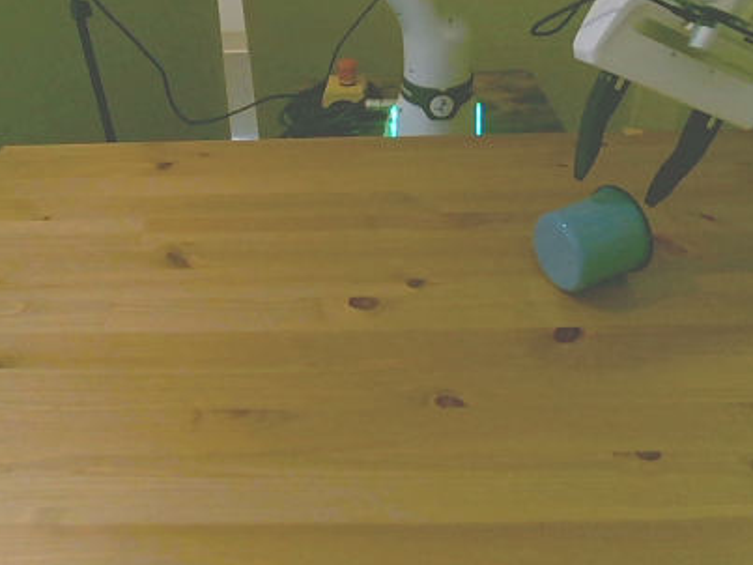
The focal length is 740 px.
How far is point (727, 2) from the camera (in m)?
0.62
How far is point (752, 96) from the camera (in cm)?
67.7
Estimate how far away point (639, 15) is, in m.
0.64
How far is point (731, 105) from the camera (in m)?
0.68
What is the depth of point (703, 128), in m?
0.69
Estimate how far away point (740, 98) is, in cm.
67.6
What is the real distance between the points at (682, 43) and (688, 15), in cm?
2.5
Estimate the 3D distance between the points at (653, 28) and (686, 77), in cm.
5.7
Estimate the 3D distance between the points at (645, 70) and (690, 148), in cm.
9.9
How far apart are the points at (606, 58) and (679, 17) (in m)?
0.07
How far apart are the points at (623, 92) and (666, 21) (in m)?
0.07
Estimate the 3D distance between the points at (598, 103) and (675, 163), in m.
0.10
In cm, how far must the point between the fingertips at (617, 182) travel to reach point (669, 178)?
4.8
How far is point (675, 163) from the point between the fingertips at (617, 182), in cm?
5.5
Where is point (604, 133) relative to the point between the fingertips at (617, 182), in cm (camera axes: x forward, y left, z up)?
-3.2, 2.4, 4.4
